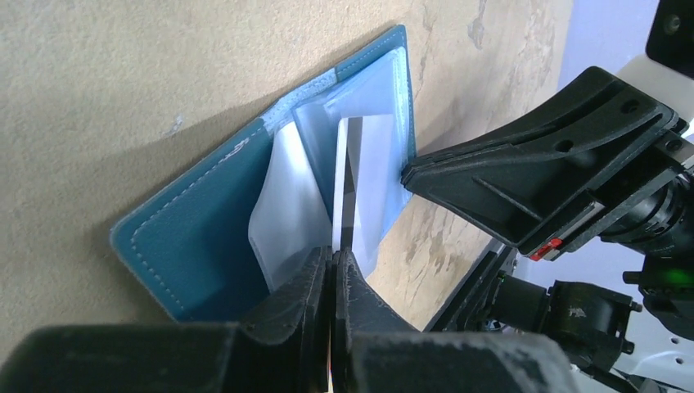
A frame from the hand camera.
The image puts point <308, 100> at a depth of 136 mm.
Relative to the camera, point <187, 173> sits at a depth of 106 mm.
Of point <144, 265> and point <358, 88>, the more remote from the camera is point <358, 88>.
Between point <130, 49> and point <242, 240>, the one lying at greater depth is point <242, 240>.
Point <383, 205> lies at roughly 190 mm from the camera.
